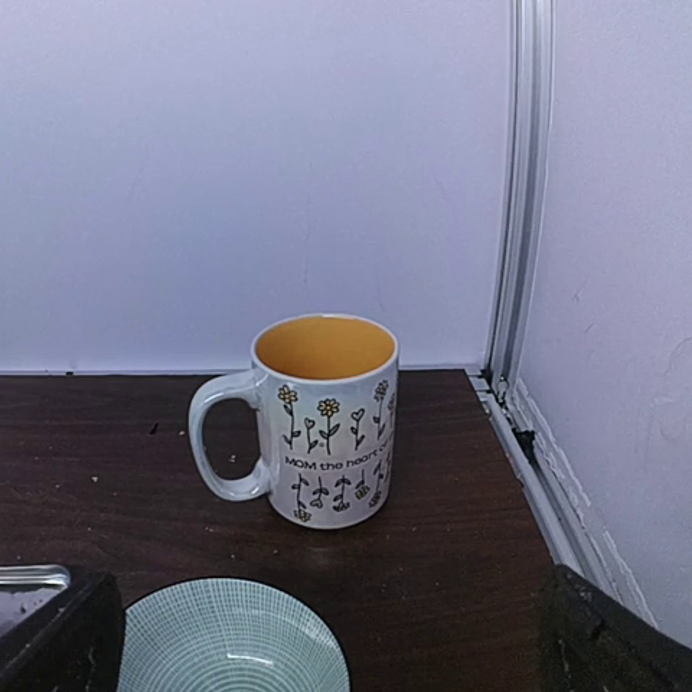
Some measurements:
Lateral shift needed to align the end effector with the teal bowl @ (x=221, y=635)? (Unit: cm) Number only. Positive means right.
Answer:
-4.9
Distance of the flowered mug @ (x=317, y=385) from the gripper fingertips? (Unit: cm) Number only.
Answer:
16.1
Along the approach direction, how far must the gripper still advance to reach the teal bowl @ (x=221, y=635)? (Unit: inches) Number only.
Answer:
2.6
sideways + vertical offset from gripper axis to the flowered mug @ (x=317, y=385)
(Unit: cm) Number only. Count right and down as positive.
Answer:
[-0.3, 3.3]
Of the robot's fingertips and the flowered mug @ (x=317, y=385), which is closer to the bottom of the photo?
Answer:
the robot's fingertips
